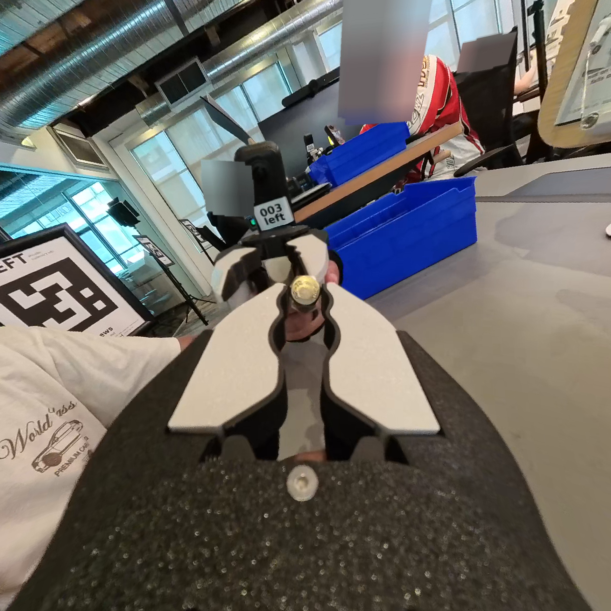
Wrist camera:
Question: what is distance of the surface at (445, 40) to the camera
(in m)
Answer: 4.19

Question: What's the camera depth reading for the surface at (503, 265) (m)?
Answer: 0.34

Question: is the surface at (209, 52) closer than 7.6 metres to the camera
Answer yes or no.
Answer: yes

